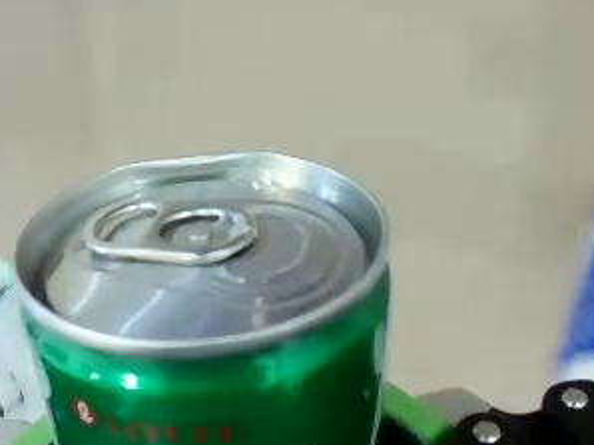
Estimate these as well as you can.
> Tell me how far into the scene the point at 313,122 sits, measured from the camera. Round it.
40 cm
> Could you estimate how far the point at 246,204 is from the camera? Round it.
11 cm
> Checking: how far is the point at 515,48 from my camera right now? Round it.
33 cm
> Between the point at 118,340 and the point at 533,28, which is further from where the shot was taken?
the point at 533,28
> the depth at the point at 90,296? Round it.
9 cm
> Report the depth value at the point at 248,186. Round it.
12 cm
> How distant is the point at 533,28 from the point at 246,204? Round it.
26 cm
